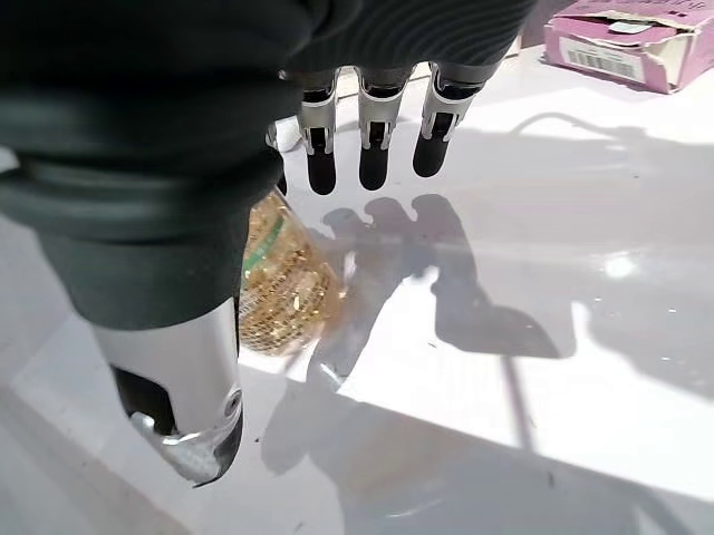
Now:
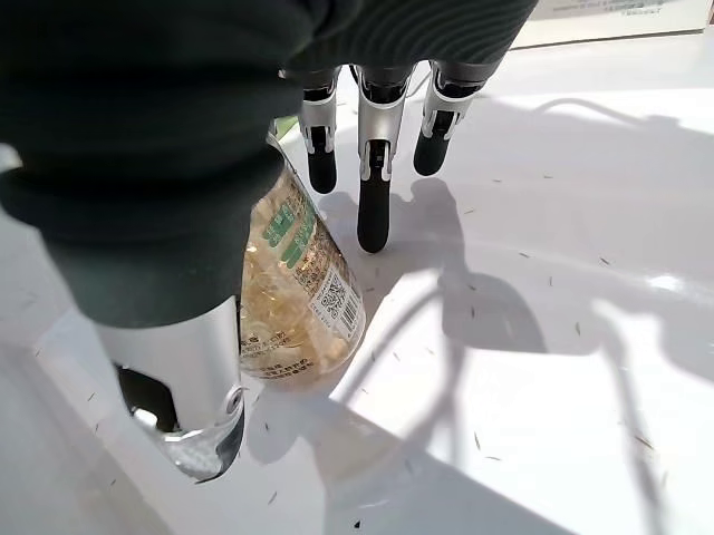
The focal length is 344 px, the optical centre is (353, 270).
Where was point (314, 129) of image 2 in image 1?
on the gripper
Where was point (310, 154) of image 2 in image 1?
on the gripper
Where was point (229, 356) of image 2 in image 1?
on the gripper
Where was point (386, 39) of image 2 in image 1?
on the gripper
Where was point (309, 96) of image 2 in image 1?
on the gripper
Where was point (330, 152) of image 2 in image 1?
on the gripper
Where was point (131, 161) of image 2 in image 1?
on the gripper
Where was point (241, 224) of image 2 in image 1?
on the gripper
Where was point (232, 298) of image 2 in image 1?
on the gripper
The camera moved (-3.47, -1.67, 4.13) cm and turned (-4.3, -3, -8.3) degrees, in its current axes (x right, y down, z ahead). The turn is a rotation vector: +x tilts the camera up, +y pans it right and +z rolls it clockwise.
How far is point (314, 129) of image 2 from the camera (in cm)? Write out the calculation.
Same point in image 1: it moves with the camera, so can't triangulate
Depth ≈ 12.0 cm
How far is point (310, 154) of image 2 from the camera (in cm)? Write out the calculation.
Same point in image 1: it moves with the camera, so can't triangulate
Depth ≈ 13.0 cm
